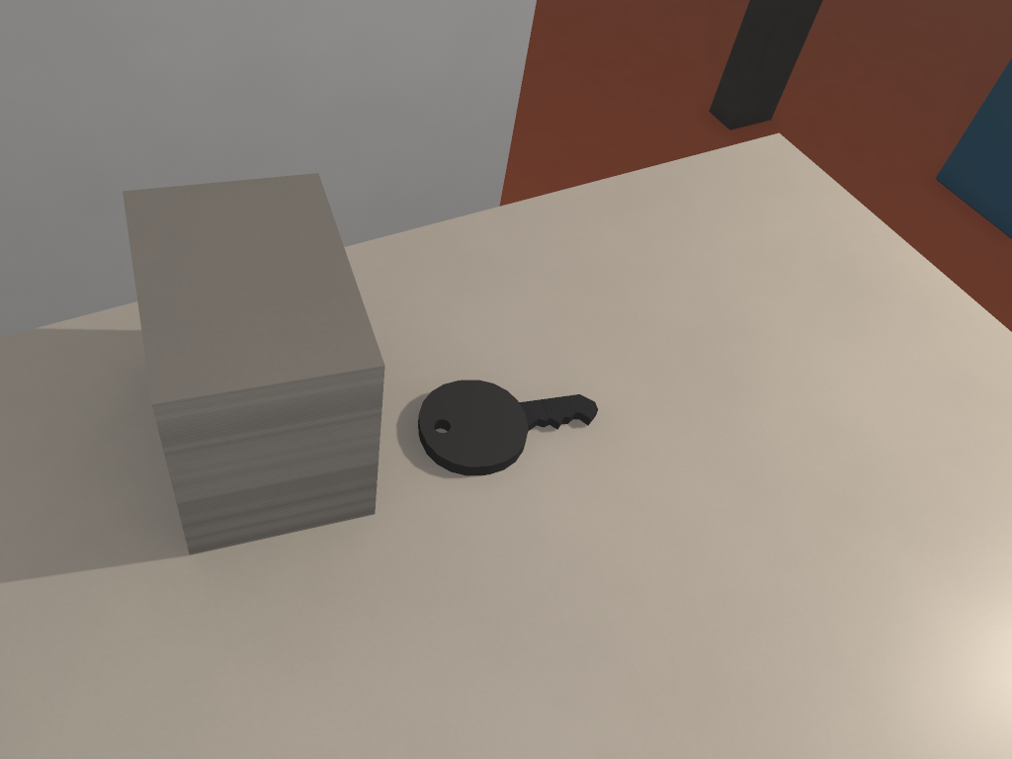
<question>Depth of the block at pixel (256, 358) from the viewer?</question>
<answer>15 cm</answer>
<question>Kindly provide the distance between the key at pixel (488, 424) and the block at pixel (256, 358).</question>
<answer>7 cm</answer>
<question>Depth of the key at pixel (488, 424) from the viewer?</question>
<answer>21 cm</answer>
